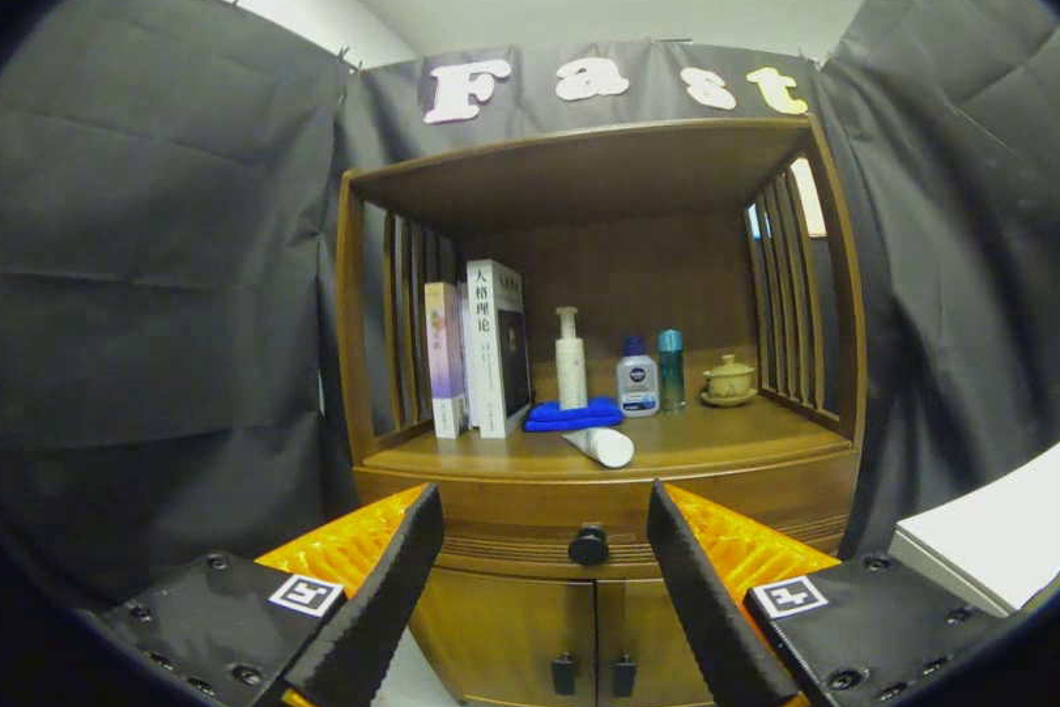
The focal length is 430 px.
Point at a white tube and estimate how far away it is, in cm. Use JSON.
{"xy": [607, 446], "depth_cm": 39.2}
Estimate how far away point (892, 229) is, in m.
1.043
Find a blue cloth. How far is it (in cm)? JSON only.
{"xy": [549, 420], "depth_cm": 57.2}
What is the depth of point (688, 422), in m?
0.542
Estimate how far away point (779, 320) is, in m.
0.590
